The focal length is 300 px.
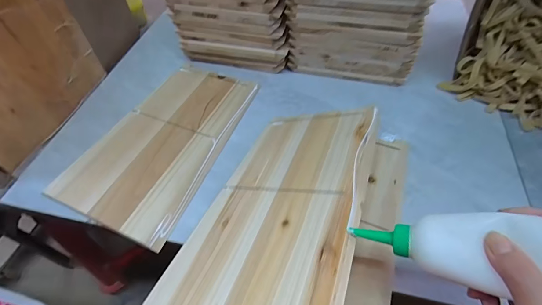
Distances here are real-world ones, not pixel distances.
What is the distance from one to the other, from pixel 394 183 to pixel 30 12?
64.2 cm

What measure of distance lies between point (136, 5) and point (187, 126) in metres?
0.449

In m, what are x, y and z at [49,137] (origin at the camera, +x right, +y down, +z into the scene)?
(-0.413, -0.027, 0.552)

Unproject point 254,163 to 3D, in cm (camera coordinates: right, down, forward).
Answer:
(-2.5, 1.7, 45.2)

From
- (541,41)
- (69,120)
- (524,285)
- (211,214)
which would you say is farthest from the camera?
(69,120)

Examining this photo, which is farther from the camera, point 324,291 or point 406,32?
point 406,32

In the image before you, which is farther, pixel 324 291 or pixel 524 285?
pixel 324 291

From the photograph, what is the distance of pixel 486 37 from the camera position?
1.776 feet

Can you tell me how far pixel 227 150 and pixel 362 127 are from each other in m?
0.230

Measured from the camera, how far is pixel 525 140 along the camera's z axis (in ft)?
1.701

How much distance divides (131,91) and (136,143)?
189 mm

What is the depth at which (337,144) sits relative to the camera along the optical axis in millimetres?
403

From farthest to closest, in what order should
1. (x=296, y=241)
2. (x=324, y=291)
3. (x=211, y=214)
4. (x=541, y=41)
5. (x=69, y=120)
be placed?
(x=69, y=120), (x=541, y=41), (x=211, y=214), (x=296, y=241), (x=324, y=291)

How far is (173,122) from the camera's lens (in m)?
0.544

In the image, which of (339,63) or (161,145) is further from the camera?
(339,63)

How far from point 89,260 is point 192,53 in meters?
0.708

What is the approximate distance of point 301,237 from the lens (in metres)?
0.314

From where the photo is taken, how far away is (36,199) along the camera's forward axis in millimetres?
463

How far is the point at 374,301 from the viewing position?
1.162 ft

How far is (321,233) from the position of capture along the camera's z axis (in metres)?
0.309

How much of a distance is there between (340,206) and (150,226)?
0.863ft

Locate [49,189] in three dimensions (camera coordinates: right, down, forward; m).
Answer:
(-0.349, 0.058, 0.464)

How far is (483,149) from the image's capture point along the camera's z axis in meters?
0.511
